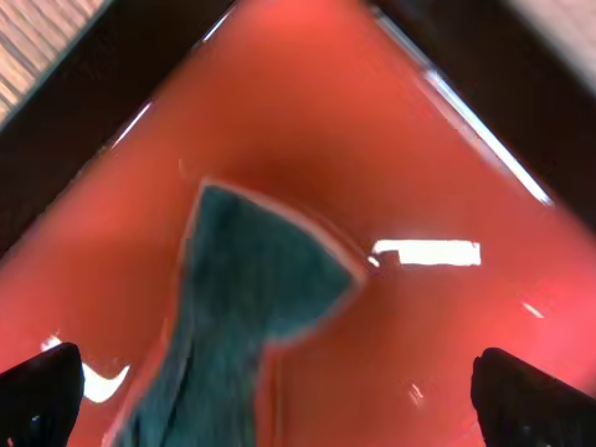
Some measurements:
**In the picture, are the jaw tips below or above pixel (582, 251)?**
below

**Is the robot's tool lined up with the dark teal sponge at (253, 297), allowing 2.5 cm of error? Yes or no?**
yes

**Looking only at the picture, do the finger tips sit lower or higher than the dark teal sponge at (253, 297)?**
lower

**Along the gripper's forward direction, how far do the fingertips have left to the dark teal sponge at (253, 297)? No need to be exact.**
about 4 cm

